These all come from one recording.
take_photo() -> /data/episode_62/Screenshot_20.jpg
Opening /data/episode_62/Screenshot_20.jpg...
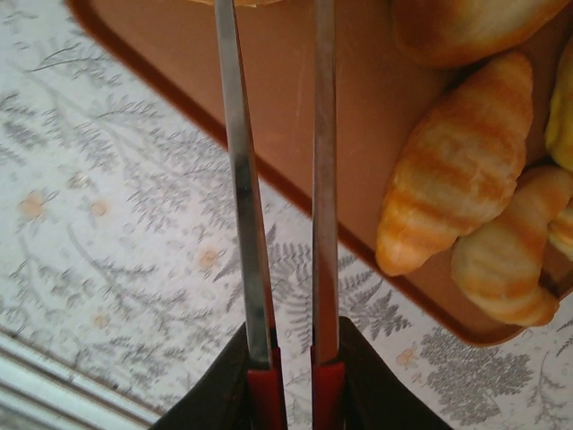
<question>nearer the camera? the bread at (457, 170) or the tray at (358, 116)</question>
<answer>the bread</answer>
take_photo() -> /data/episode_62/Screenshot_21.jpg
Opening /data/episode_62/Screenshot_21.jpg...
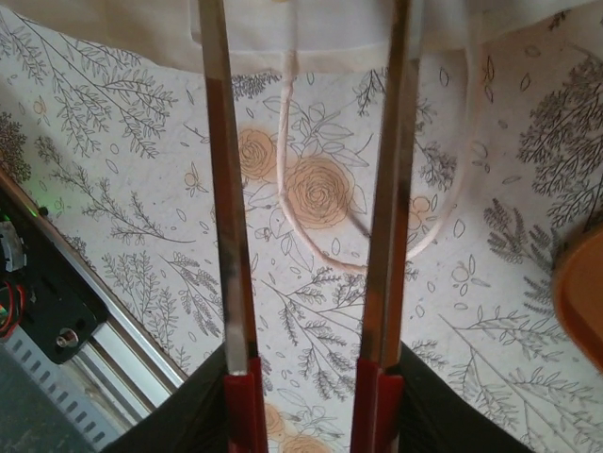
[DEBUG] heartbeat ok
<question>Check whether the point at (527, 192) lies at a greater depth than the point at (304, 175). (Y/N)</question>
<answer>N</answer>
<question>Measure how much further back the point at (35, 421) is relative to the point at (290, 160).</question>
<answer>about 11.9 cm</answer>
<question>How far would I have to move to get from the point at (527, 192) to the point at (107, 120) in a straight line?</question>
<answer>about 23.4 cm</answer>
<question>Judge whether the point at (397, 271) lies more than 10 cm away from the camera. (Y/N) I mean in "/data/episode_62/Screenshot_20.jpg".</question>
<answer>Y</answer>
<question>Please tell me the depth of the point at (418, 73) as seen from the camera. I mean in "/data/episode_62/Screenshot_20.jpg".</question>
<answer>about 20.4 cm</answer>
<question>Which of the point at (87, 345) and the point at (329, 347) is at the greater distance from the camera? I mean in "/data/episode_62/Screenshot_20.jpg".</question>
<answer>the point at (87, 345)</answer>
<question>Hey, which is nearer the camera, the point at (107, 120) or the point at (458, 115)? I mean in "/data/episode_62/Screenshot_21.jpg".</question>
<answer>the point at (458, 115)</answer>
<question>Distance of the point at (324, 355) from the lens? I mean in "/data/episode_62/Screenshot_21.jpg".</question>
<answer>about 22.0 cm</answer>
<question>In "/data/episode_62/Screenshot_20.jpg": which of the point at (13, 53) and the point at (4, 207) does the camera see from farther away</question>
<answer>the point at (4, 207)</answer>
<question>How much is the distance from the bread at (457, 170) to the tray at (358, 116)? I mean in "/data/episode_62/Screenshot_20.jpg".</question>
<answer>about 6.5 cm</answer>
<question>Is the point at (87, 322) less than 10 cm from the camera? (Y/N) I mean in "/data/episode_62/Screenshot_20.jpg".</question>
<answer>N</answer>
